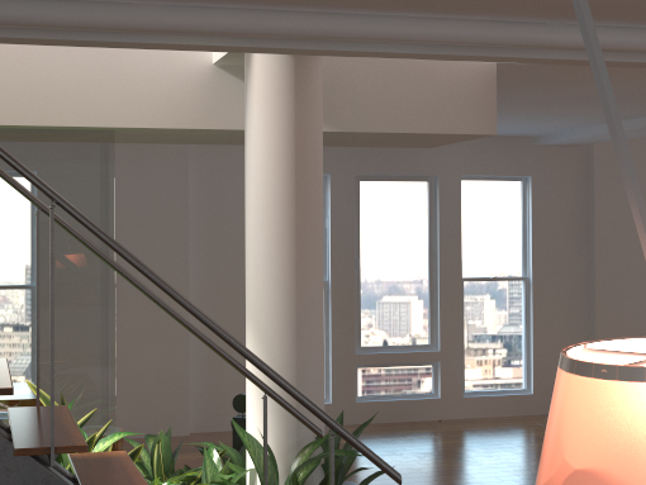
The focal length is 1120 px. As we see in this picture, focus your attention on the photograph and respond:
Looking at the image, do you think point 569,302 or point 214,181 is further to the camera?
point 569,302

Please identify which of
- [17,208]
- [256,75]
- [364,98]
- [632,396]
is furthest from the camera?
[364,98]

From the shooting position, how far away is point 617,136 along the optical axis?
3.89ft

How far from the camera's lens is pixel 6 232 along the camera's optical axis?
5.16 m

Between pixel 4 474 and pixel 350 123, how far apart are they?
9.09 ft

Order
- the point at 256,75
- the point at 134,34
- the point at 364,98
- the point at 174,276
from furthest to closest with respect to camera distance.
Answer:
the point at 174,276, the point at 364,98, the point at 256,75, the point at 134,34

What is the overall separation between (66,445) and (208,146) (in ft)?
23.5

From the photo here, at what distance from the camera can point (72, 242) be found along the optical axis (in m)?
5.25

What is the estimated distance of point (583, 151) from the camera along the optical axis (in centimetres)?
1121

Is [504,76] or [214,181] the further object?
[214,181]

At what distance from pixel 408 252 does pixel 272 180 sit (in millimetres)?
6292

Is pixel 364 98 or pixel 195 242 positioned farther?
pixel 195 242

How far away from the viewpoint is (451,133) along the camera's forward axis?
18.6 feet

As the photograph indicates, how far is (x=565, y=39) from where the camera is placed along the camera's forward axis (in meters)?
3.12

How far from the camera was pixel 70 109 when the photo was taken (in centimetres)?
510

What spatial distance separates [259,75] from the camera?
4583 mm

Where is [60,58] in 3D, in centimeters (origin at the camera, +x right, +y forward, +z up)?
(-120, 509, 84)

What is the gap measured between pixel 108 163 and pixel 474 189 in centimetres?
623

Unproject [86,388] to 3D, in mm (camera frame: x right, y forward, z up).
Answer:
(-1114, 5274, -686)

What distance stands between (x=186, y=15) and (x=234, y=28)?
0.13 metres

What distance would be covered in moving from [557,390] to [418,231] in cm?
956

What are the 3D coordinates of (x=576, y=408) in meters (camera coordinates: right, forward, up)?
(0.27, 1.21, -0.18)

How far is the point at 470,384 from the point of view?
1095 cm
